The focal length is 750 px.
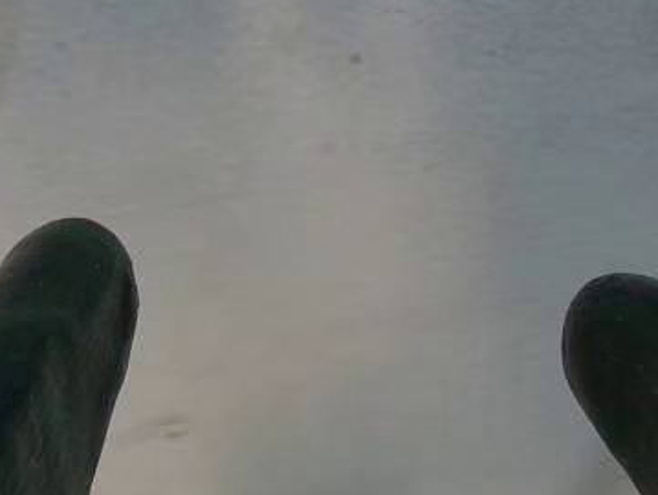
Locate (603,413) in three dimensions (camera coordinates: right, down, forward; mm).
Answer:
(35, 21, 96)

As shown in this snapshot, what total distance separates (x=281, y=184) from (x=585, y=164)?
0.120 metres

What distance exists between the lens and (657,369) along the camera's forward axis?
0.278 feet

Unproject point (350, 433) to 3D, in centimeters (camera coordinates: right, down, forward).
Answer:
(1.1, 8.9, 36.0)

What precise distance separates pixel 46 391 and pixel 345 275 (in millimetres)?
243

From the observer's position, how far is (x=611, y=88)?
0.279 m

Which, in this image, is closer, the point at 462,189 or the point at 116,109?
the point at 116,109

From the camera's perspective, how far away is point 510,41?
0.865 feet

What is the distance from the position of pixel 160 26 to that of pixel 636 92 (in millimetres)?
176

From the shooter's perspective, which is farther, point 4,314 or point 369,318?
point 369,318

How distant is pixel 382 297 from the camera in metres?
0.318

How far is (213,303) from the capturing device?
0.305 m

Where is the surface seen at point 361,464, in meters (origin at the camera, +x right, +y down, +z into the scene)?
(0.016, 0.108, 0.373)

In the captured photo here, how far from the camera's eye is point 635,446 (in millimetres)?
89

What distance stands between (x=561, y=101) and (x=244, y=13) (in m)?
0.122

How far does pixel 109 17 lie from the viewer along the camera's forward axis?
9.43 inches

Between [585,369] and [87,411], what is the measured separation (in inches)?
2.52

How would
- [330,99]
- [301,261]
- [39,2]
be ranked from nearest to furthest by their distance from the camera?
[39,2], [330,99], [301,261]

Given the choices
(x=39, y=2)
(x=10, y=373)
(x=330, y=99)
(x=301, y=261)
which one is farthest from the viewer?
(x=301, y=261)

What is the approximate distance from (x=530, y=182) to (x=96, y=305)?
9.44 inches

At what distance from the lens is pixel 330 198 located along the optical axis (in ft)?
0.944

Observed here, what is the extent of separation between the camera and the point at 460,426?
36.7 cm

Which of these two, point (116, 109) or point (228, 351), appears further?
point (228, 351)
